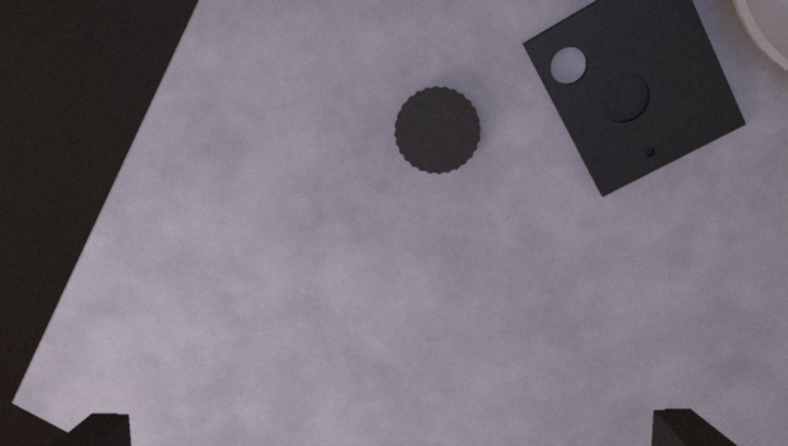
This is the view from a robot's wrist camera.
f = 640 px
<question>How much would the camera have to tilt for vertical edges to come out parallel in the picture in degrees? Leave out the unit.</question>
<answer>70</answer>
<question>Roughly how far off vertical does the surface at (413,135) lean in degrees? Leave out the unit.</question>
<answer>90</answer>
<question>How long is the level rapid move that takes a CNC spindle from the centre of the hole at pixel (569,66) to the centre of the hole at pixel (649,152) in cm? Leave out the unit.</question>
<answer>8.3</answer>
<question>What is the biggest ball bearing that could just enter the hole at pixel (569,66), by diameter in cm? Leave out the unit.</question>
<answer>2.4</answer>
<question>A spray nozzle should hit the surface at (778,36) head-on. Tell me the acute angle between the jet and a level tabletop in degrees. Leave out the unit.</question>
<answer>39</answer>
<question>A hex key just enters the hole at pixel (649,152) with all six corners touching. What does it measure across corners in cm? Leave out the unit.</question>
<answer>0.7</answer>
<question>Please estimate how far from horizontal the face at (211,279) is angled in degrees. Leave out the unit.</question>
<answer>0</answer>
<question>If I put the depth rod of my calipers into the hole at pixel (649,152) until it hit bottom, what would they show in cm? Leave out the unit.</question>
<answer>0.6</answer>
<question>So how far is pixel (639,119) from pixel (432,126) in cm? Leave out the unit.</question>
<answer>14.0</answer>
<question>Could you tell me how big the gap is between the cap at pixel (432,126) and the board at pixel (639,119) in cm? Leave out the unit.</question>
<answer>4.8</answer>
